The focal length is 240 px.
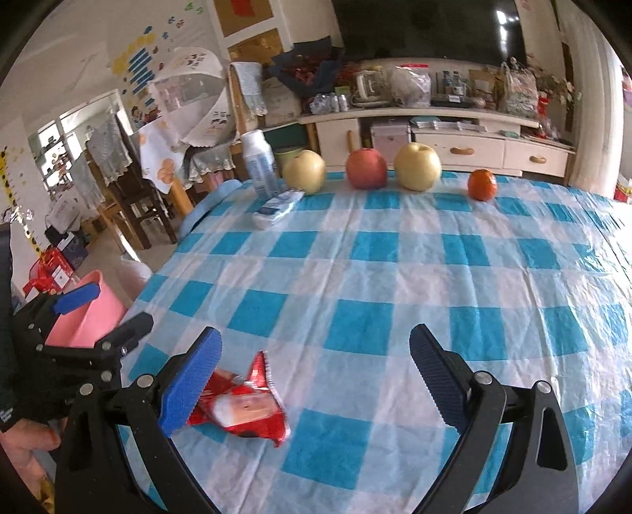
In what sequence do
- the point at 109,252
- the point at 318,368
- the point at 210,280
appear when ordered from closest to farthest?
the point at 318,368, the point at 210,280, the point at 109,252

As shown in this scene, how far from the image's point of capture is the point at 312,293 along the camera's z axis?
0.848 feet

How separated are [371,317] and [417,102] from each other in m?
1.29

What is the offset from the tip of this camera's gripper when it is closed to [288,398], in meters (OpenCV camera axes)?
(-0.025, 0.076, 0.047)

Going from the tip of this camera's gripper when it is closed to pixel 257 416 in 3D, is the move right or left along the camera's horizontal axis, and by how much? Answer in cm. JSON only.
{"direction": "left", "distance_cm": 4.6}

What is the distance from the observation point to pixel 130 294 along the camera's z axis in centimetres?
38.7

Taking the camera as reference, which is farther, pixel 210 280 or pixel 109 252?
pixel 109 252

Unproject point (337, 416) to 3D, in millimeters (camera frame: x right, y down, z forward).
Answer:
(15, 118, 158)

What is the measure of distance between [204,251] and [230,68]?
1207 millimetres

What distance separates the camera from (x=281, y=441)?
137 millimetres

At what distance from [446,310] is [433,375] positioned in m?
0.14

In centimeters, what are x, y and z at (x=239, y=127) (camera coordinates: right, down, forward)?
(-45.4, -77.1, 120.2)

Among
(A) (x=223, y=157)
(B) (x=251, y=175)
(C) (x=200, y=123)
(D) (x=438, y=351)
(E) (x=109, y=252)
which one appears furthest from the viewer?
(E) (x=109, y=252)

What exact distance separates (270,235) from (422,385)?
0.28m

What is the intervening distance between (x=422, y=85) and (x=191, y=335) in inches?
54.67

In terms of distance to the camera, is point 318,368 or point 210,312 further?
point 210,312

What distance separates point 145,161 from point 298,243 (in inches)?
48.86

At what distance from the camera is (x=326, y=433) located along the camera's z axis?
0.15m

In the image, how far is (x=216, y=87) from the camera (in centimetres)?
102.0

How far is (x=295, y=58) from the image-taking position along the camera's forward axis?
3.584 feet

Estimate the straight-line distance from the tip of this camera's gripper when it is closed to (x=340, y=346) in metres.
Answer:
0.09

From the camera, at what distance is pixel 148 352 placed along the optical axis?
0.763ft

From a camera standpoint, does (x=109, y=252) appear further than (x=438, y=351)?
Yes

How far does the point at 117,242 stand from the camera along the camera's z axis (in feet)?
5.16

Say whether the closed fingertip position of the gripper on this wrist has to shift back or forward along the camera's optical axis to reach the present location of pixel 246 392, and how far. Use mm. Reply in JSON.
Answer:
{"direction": "forward", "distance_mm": 26}

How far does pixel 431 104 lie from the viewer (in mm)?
1032

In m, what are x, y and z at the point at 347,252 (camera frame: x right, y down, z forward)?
(0.036, -0.012, 0.296)
